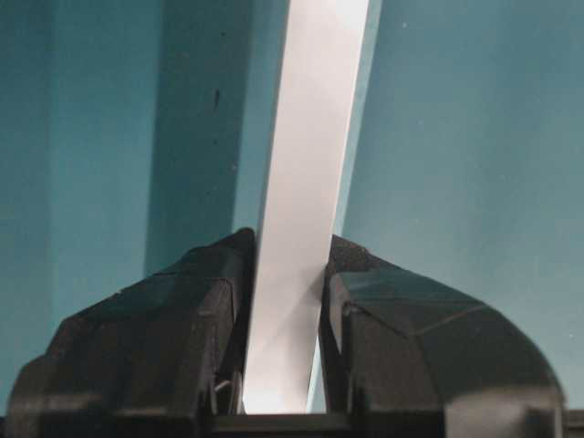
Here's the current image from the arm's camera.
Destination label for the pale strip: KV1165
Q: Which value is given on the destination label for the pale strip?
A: KV1165
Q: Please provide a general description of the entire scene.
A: Two black gripper fingers extend from the bottom of the view, with a long, pale, smooth strip running between them towards the top of the image. Behind them is a teal or blue-green background with darker and lighter bands and a few small dark marks.
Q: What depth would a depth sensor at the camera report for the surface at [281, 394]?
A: ~12.7cm
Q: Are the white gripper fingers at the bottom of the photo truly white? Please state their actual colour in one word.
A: Black
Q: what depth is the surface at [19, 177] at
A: ~21.0cm
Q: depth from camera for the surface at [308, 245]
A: ~11.8cm
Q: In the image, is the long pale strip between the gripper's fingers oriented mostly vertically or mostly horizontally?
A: Mostly vertically, with a slight tilt
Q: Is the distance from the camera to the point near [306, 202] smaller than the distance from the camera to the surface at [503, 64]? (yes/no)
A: Yes
